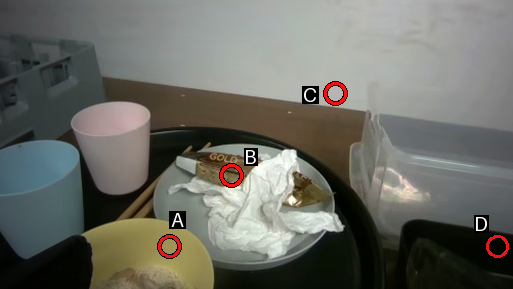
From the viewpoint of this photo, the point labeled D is 29.7 centimeters away.
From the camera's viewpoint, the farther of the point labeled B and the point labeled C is the point labeled C.
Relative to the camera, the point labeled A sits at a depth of 26.8 centimeters.
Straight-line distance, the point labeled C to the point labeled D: 36.1 centimeters.
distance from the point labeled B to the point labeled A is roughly 10.8 centimeters
